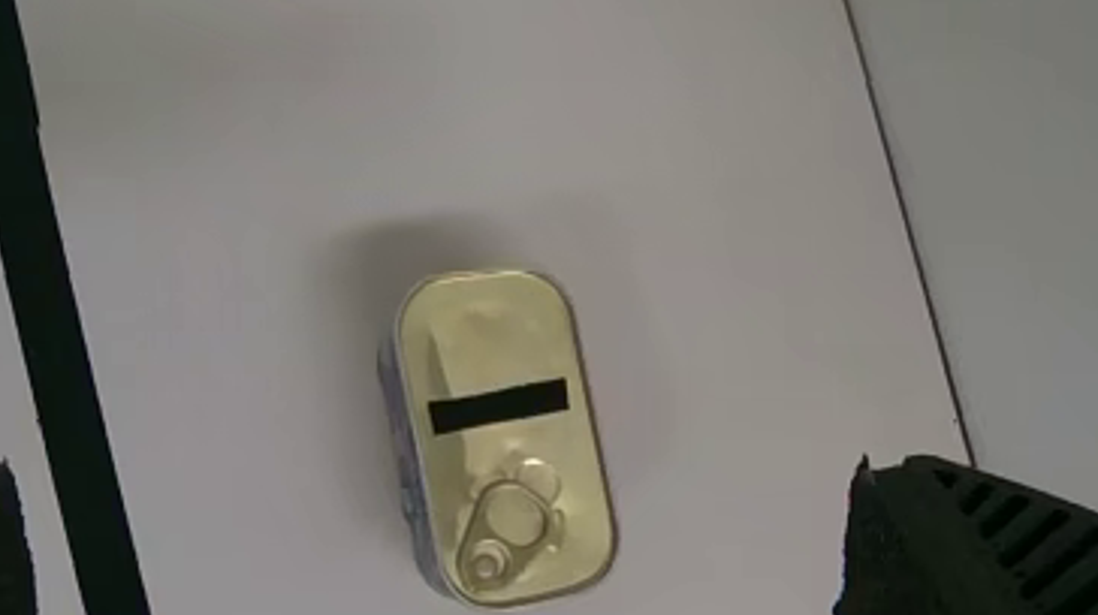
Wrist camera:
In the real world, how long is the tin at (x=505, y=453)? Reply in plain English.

I'd guess 99 mm.

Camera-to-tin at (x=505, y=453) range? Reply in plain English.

Looks like 350 mm.

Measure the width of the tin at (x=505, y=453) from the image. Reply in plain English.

That'd be about 60 mm.

